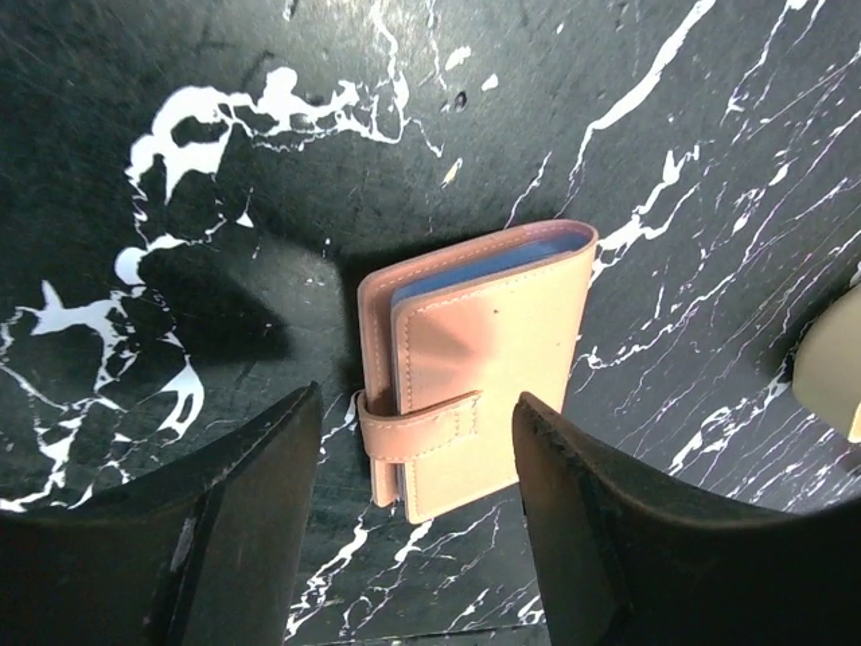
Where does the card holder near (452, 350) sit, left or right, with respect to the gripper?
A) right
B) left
A
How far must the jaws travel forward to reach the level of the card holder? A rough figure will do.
1 cm
